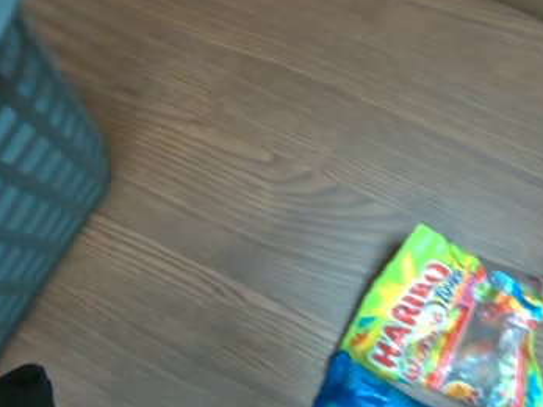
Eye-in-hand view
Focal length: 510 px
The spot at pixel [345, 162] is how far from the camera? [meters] Its depth is about 0.484 meters.
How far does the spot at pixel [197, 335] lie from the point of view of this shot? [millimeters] Around 453 millimeters.
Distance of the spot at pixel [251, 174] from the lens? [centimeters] Approximately 48.5 centimeters.
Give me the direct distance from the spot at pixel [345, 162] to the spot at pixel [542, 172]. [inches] approx 7.6 inches
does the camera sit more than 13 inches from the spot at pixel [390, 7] Yes
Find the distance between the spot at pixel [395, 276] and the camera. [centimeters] It's 42.4 centimeters away.
